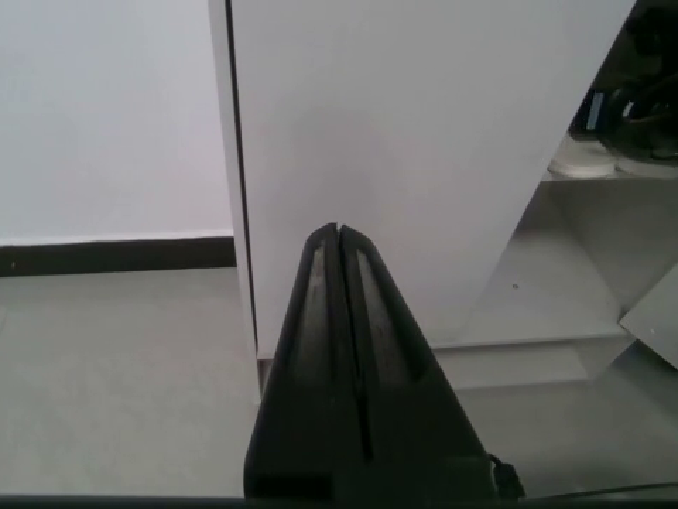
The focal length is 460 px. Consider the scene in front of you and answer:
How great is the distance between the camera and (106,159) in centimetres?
61.0

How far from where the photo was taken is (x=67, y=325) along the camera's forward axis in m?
0.679

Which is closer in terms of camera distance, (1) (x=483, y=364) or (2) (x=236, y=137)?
(2) (x=236, y=137)

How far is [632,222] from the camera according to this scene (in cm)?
62.3

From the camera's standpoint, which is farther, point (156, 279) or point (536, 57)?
point (156, 279)

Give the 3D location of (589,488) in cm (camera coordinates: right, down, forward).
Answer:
(32.7, 30.7, 62.1)

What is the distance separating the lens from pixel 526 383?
0.707 m

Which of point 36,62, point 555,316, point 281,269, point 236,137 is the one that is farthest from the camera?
point 555,316

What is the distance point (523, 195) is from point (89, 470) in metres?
0.608

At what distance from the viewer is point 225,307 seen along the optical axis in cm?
72.6

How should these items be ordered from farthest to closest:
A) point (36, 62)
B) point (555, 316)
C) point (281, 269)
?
point (555, 316), point (36, 62), point (281, 269)

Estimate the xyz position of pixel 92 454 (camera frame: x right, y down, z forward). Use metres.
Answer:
(-0.329, 0.267, 0.579)

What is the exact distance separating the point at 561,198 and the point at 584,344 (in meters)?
0.228

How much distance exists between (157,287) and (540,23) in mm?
640

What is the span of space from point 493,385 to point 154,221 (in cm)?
57.2

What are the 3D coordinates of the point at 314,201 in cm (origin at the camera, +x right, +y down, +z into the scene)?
(-2.1, -4.2, 36.2)

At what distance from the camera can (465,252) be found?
440 millimetres

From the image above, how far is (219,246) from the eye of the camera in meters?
0.739

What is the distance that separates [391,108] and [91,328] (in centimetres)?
59.7

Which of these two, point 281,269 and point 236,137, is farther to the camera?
point 281,269

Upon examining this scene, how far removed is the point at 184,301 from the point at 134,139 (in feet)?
0.868

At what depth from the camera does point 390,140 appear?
0.334 metres

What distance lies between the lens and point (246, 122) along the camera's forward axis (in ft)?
0.986
